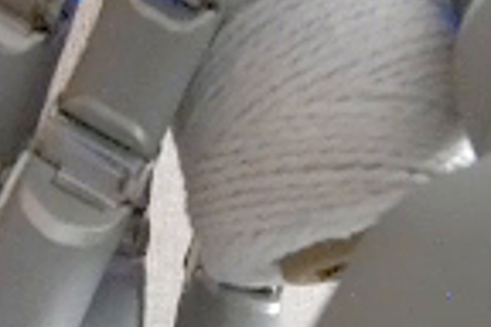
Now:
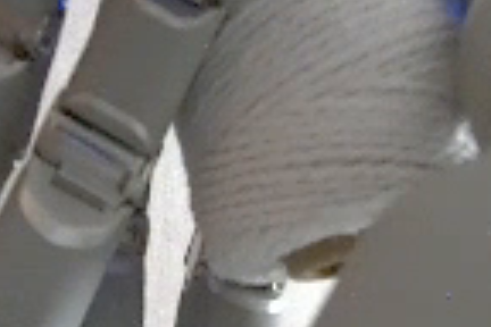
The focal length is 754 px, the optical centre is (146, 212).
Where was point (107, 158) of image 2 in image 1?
moved
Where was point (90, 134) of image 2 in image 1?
moved
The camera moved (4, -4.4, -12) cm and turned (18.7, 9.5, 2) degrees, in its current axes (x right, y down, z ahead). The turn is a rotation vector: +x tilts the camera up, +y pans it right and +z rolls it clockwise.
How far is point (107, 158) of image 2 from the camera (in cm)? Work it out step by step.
Same point in image 1: it moved, so can't triangulate
Depth ≈ 10.0 cm
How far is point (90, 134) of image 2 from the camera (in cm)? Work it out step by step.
Same point in image 1: it moved, so can't triangulate
Depth ≈ 9.9 cm
